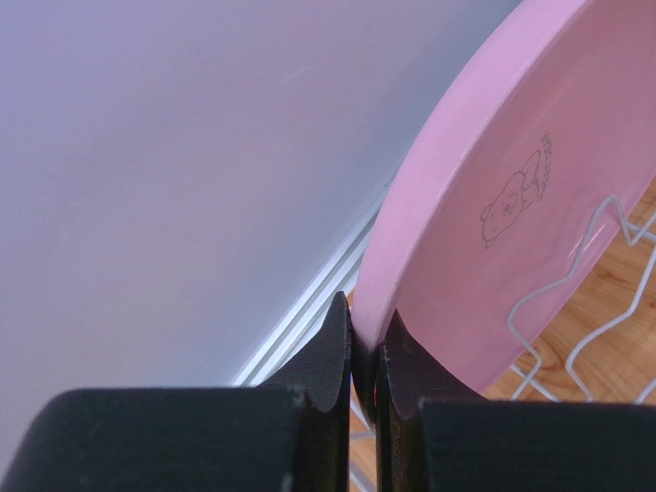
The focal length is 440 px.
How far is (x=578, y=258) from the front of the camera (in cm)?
20.0

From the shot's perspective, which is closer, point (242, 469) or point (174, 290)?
point (242, 469)

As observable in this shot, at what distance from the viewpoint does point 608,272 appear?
26.4cm

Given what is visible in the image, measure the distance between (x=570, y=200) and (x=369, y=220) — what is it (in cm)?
26.2

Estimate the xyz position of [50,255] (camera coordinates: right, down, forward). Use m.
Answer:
(-0.176, 0.006, 0.299)

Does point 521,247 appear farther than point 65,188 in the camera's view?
No

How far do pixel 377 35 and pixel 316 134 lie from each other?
0.09 metres

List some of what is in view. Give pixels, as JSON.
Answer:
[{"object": "pink plate", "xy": [543, 184]}]

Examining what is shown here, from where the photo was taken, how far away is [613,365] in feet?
0.80

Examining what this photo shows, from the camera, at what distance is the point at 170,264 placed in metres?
0.35

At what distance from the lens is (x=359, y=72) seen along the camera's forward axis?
347mm

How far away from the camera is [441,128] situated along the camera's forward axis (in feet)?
0.29

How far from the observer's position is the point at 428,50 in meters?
0.37

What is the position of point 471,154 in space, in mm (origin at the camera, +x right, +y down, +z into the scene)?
(27, -17, 82)

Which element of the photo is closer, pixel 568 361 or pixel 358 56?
pixel 568 361

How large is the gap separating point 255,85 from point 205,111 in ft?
0.13

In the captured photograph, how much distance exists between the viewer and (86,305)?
13.03 inches

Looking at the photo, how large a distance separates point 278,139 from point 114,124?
110mm
